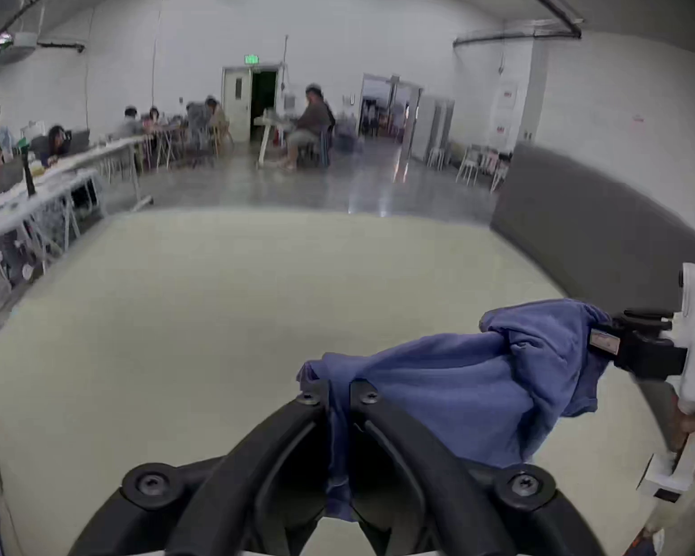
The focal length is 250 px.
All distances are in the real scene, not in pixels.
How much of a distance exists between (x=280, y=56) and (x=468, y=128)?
18.376 feet

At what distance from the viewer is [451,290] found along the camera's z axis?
2.345 ft

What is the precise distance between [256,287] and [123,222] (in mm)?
810

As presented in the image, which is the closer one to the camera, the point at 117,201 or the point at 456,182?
the point at 117,201

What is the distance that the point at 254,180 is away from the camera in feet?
9.994

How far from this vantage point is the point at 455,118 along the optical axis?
19.849ft

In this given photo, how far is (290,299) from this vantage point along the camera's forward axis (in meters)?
0.603

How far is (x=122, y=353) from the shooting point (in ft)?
1.240

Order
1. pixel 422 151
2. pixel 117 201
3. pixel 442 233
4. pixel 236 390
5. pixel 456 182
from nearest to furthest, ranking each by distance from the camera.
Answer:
pixel 236 390
pixel 442 233
pixel 117 201
pixel 456 182
pixel 422 151

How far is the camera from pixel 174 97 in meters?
4.287

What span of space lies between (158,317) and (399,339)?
1.814 feet

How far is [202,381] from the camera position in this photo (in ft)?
1.266

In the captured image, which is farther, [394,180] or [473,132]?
[473,132]

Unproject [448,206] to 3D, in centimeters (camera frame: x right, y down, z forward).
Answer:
(140.4, -97.7, 326.3)

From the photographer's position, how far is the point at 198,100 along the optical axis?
4544mm

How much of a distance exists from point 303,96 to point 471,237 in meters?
6.019

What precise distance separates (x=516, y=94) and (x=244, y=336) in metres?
8.464

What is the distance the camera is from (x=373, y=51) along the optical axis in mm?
4684

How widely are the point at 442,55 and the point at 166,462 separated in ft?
27.280

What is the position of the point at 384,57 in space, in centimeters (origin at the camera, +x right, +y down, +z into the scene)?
(102.3, -554.3, 481.4)

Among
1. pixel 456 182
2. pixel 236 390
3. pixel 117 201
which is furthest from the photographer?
pixel 456 182

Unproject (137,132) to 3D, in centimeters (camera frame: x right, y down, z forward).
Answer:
(-327.5, -227.5, 263.6)

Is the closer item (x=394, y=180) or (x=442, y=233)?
(x=442, y=233)
